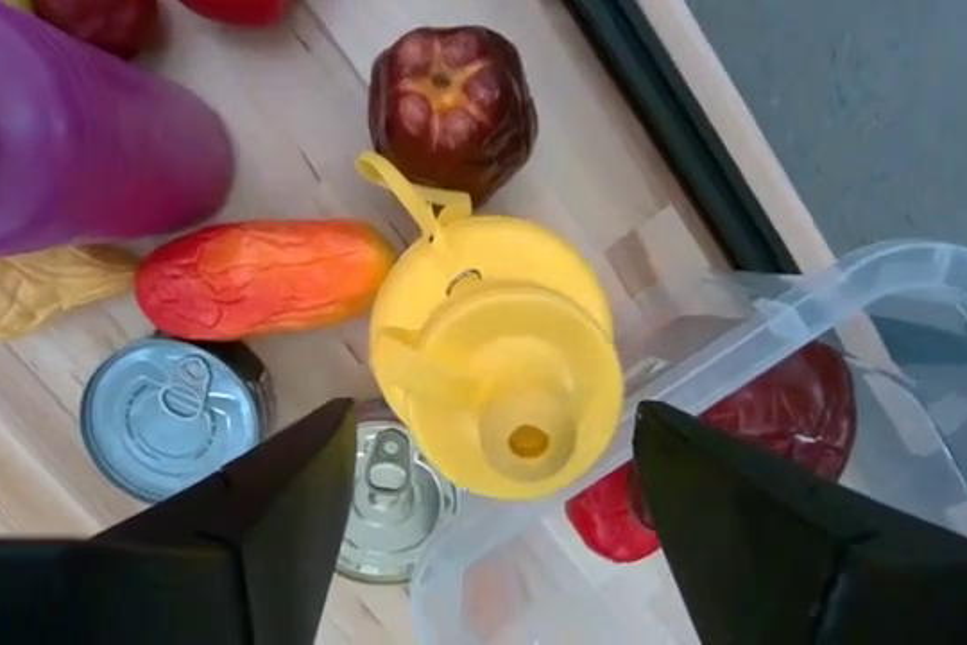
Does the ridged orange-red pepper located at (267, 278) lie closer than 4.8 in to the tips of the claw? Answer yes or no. No
